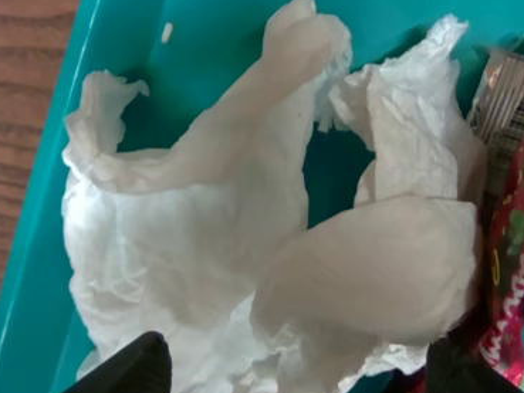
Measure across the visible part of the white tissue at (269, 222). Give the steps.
Real span: about 10.1 cm
Edge pixels: (66, 222), (475, 222)
Span in pixels = 475 - 66 = 409 px
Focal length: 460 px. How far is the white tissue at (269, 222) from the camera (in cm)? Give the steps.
Depth = focal length * real span / span in pixels = 460 * 10.1 / 409 = 11.4 cm
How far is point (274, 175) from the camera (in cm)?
11.5
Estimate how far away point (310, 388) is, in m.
0.11
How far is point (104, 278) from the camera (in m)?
0.12
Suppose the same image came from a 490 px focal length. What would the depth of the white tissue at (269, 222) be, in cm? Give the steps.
Depth = focal length * real span / span in pixels = 490 * 10.1 / 409 = 12.1 cm
